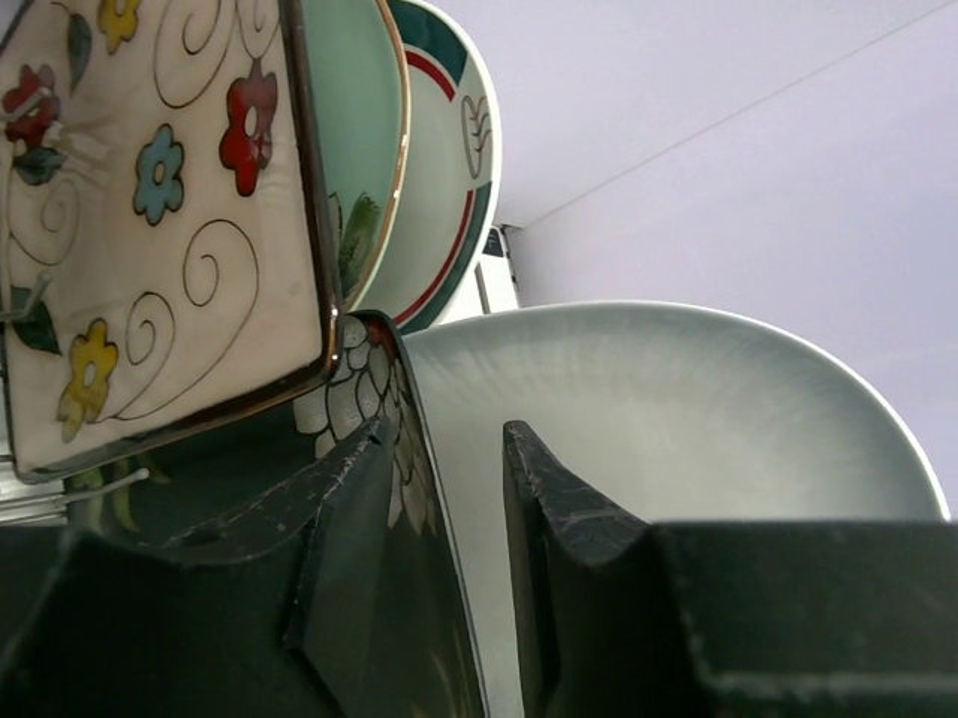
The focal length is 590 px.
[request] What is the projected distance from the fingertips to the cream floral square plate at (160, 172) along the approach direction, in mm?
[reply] 102
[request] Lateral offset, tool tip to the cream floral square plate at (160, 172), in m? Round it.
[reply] left: 0.10
